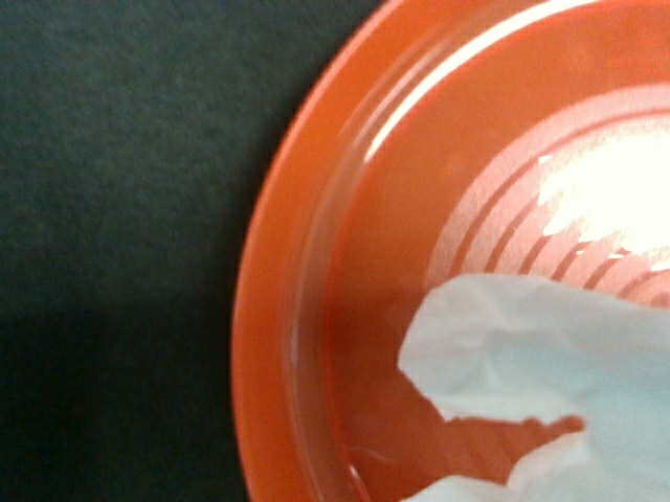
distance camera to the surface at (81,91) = 14 centimetres.
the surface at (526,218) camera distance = 14 centimetres.
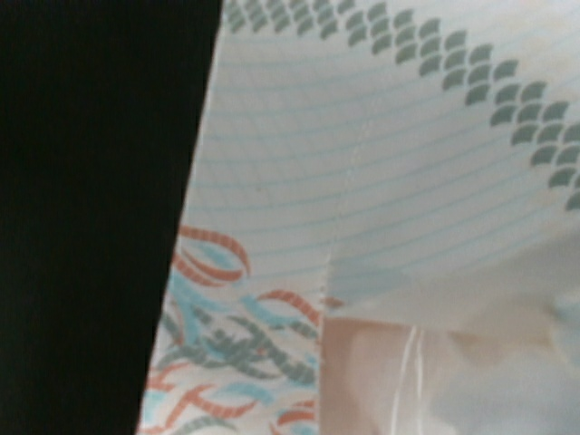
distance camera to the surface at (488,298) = 9 centimetres.
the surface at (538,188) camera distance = 9 centimetres.
